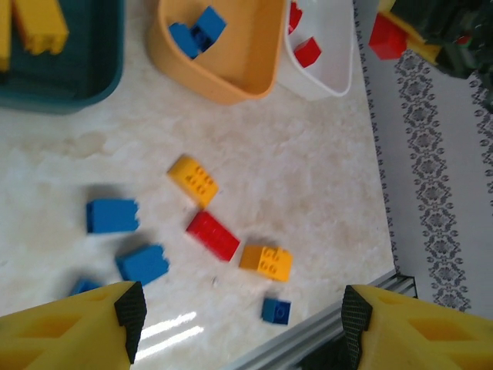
If I'm looking through this camera, how far away is the yellow-orange lego located at (x=187, y=173), in centimetres? Return JSON.
=> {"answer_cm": 35.0}
is the yellow-orange lego located at (x=187, y=173) over 4.5cm wide
Return JSON.
=> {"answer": false}
Please tell me how long the yellow-orange lego located at (x=187, y=173) is. I need it in centimetres. Return JSON.
=> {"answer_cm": 6.0}
What's the actual width across the longer red lego located at (x=204, y=227), in centimetres? Return JSON.
=> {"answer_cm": 3.2}
Need depth of the longer red lego located at (x=204, y=227) from the camera. I need it in centimetres. Return JSON.
=> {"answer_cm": 35.5}
camera to the yellow brick located at (x=40, y=19) distance pls
I need it in centimetres. Return JSON.
=> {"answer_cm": 26.0}
Whats the length of the longer red lego located at (x=204, y=227)
I need it in centimetres. Return JSON.
=> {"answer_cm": 6.6}
